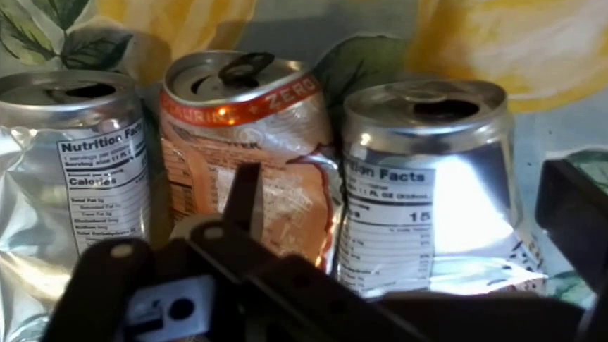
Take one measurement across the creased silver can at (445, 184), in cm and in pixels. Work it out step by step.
Real span ≈ 5.5 cm
Edge pixels: (345, 187), (514, 183)
Span in pixels = sqrt((514 - 345)^2 + (187 - 183)^2) = 169 px
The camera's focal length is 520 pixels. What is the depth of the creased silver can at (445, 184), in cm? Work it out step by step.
Distance from the camera = focal length * real span / span in pixels = 520 * 5.5 / 169 = 16.9 cm
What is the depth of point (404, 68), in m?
0.203
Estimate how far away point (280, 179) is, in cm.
18.5
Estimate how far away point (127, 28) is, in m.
0.225
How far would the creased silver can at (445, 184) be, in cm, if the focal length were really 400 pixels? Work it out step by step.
Distance from the camera = focal length * real span / span in pixels = 400 * 5.5 / 169 = 13.0 cm
